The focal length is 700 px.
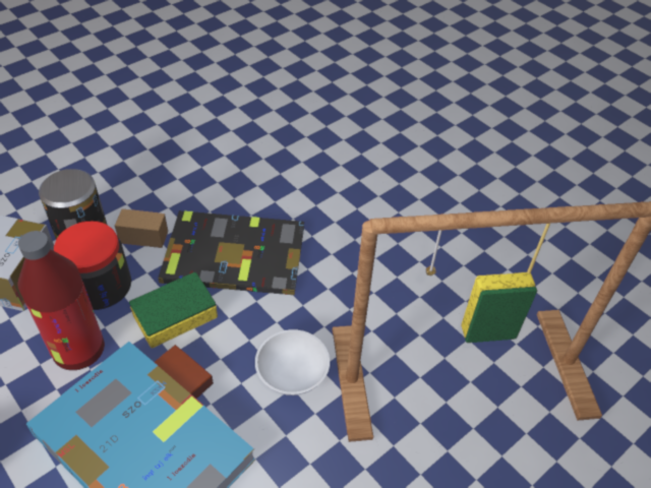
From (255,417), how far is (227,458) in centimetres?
7.7

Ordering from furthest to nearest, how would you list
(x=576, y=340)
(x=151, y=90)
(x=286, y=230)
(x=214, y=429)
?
(x=151, y=90), (x=286, y=230), (x=576, y=340), (x=214, y=429)

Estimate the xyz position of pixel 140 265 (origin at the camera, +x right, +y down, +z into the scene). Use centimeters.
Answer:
(-26.4, 3.1, 100.1)

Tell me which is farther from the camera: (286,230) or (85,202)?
(286,230)

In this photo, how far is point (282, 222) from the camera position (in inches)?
41.38

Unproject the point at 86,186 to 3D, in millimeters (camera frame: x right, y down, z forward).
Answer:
(-323, -78, 947)

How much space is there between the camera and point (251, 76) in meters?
1.307

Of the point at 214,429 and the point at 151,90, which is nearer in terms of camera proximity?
the point at 214,429

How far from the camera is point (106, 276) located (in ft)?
2.958

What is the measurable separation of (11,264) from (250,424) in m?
0.374

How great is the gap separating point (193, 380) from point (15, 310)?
0.924 feet

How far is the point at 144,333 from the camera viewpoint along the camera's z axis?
2.959 feet

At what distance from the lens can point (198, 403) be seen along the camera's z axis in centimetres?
82.9

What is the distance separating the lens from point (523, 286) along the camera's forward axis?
74.1 cm

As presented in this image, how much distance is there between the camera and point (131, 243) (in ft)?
3.357

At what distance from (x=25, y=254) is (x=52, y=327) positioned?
0.364ft

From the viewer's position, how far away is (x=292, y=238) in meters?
1.030

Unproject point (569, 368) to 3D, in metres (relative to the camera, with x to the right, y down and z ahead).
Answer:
(0.313, 0.160, 0.899)

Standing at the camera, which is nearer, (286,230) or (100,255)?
(100,255)

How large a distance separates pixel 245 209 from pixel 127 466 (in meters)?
0.438

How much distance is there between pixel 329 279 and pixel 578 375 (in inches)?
13.96

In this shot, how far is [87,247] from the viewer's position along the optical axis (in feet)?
2.945

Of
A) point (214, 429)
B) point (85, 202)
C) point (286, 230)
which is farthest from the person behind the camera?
point (286, 230)
